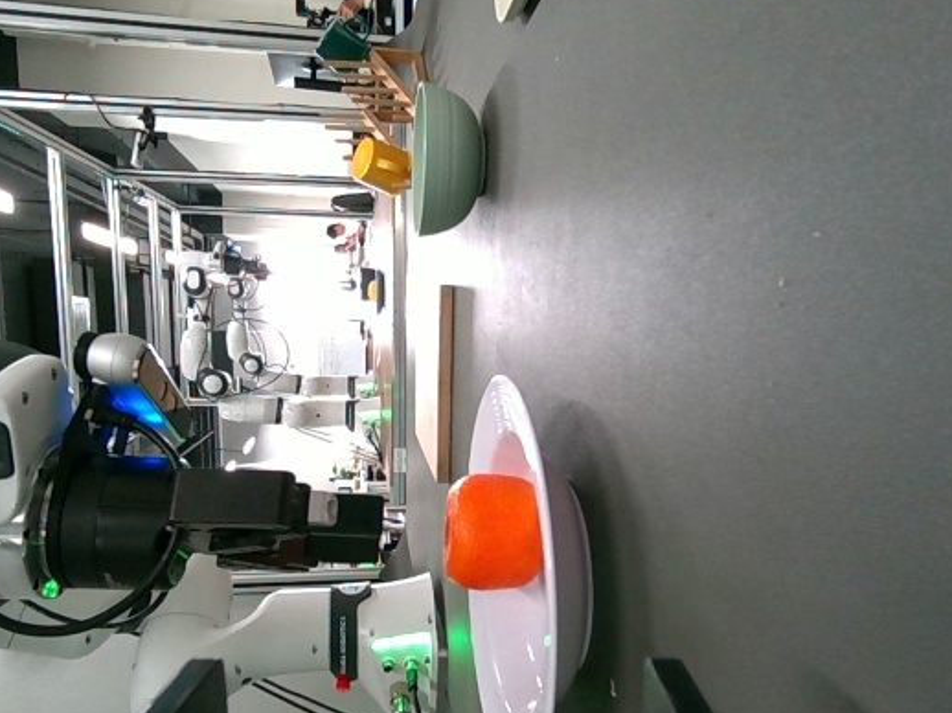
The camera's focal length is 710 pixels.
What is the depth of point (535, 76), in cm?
44.9
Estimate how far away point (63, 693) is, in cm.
87.1
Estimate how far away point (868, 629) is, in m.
0.16
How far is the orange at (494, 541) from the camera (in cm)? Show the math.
Physical size ≈ 5.9 cm
Endpoints: (494, 475), (494, 588)
Size in the image = 588 - 475 = 113 px
Distance from the camera = focal length × physical size / size in the image = 710 × 5.9 / 113 = 37.1 cm
